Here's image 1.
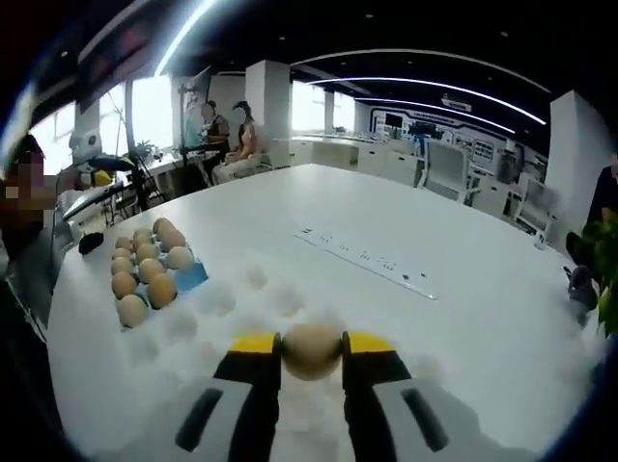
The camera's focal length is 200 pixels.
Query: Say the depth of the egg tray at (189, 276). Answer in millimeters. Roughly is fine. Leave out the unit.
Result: 226
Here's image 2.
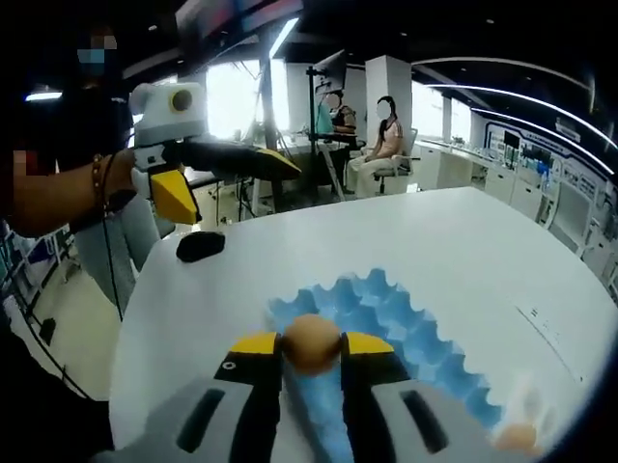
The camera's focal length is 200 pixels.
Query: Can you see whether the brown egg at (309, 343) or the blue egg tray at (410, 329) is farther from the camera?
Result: blue egg tray
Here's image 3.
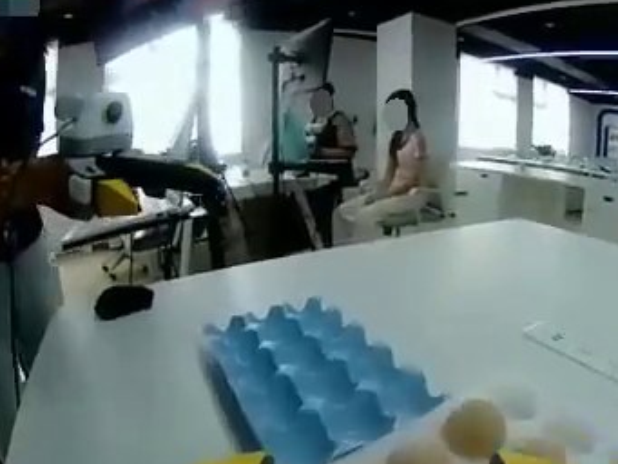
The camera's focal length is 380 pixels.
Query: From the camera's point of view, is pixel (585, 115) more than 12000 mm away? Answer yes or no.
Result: no
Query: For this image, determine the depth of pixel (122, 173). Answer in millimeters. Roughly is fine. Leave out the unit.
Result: 366
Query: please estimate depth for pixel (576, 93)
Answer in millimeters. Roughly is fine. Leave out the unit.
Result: 5513
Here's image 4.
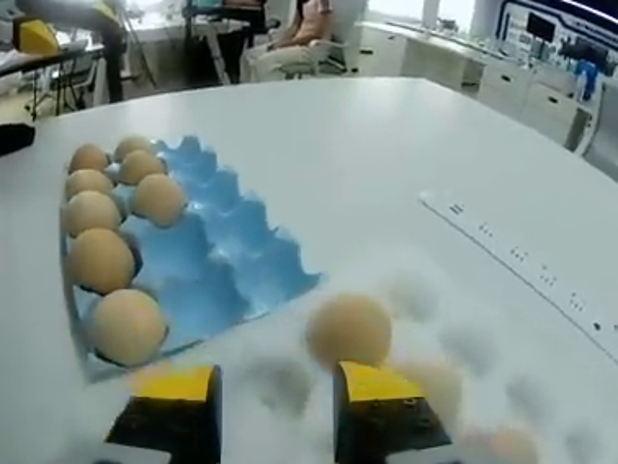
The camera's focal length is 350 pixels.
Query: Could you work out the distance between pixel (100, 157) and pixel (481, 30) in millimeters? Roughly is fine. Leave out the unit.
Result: 7726
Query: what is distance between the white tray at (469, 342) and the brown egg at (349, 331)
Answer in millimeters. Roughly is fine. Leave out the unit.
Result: 80
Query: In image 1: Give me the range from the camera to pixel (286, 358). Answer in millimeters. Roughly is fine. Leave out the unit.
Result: 92
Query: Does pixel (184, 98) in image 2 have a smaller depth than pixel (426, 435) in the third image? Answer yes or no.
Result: yes
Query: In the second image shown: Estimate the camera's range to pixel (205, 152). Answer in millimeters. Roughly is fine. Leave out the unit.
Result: 173
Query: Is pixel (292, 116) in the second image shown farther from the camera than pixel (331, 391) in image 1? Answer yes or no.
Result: yes
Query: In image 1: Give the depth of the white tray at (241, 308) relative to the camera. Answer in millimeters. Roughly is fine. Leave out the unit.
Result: 186
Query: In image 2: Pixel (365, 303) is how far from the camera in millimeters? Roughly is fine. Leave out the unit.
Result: 190
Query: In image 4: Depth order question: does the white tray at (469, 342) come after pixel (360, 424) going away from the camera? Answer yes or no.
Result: yes
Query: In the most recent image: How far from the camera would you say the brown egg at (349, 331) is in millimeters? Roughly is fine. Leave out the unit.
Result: 158
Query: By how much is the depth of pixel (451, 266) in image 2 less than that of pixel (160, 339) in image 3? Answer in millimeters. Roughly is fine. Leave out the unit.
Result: 159
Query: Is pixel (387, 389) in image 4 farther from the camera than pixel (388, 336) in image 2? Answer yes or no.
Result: no
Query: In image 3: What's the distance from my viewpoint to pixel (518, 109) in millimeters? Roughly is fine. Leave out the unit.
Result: 5602
